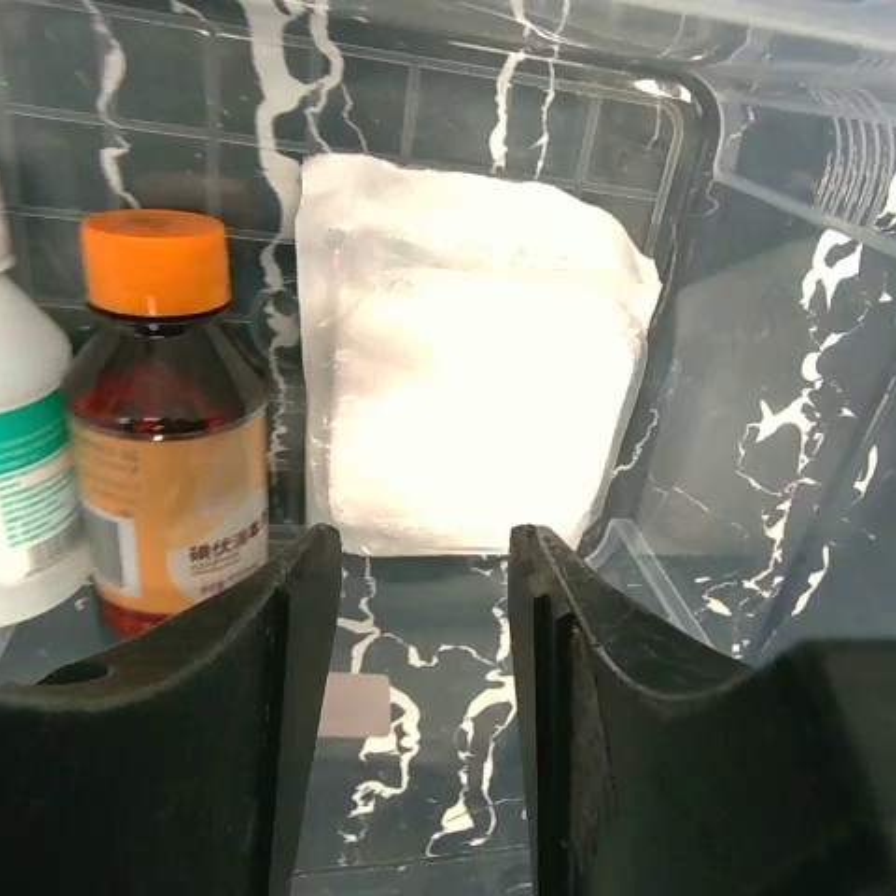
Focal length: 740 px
remaining fingertip advance to the lid seen at x=154, y=260 in mm?
40 millimetres.
Is the gripper to the left of the lid seen at x=154, y=260 in the image?
No
